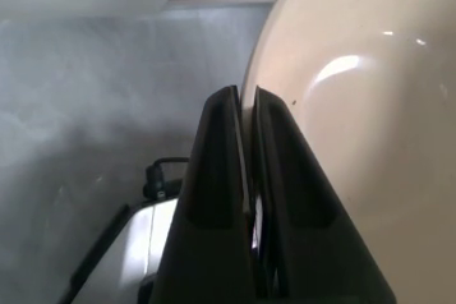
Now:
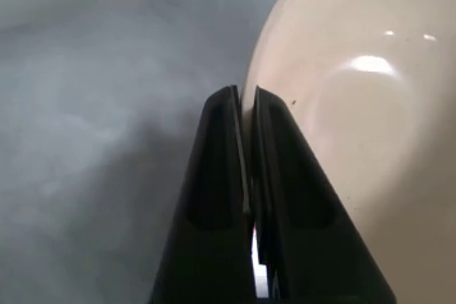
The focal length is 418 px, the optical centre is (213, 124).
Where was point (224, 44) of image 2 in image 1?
[152, 67]
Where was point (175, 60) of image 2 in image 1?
[109, 76]
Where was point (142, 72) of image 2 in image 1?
[78, 82]
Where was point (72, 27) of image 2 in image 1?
[17, 33]
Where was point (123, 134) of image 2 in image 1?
[54, 135]
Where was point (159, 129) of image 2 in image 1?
[88, 134]
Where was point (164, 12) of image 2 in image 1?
[103, 33]
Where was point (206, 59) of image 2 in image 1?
[135, 78]
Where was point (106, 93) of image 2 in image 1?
[42, 97]
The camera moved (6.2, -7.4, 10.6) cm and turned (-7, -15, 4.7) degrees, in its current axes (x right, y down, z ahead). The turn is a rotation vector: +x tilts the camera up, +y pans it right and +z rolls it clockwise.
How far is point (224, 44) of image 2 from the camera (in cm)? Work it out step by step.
Same point in image 1: (152, 67)
Lens distortion: small
Without the rotation = (152, 67) rotated by (7, 15, -4.7) degrees = (255, 15)
Disparity in x = 255 − 224 = 31 px
Pixels from centre = 255 − 213 = 42 px
Depth = (focal length × move right − pixels from centre × move ahead) ÷ disparity = (418 × 6.2 − 42 × 10.6) ÷ 31 = (2591.6 − 445.2) ÷ 31 = 2146.4 ÷ 31 = 69.2 cm
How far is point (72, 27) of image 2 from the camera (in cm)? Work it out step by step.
Same point in image 1: (17, 33)
Lens distortion: small
Without the rotation = (17, 33) rotated by (7, 15, -4.7) degrees = (126, -1)
Disparity in x = 126 − 72 = 54 px
Pixels from centre = 126 − 213 = -87 px
Depth = (focal length × move right − pixels from centre × move ahead) ÷ disparity = (418 × 6.2 − (-87) × 10.6) ÷ 54 = (2591.6 − (-922.2)) ÷ 54 = 3513.8 ÷ 54 = 65.1 cm
